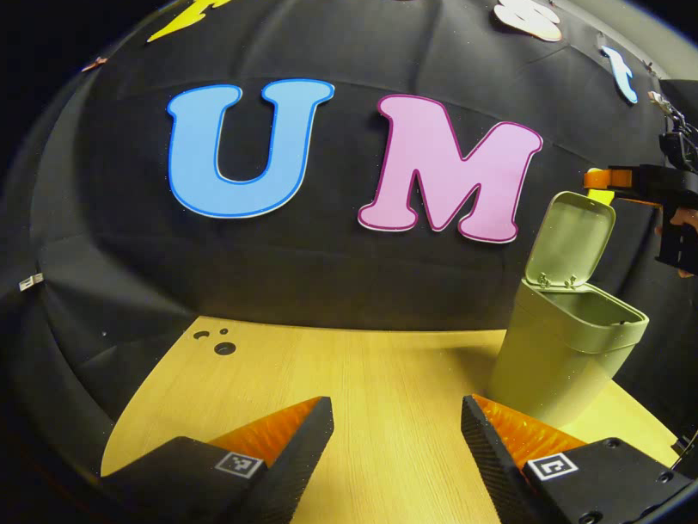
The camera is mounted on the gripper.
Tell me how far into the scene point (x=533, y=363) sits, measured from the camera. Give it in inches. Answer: 13
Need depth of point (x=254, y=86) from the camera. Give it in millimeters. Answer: 372
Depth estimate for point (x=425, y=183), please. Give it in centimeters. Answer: 47
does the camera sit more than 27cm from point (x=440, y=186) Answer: Yes
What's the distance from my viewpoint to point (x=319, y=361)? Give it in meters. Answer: 0.57
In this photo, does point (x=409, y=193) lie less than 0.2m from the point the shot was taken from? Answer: No
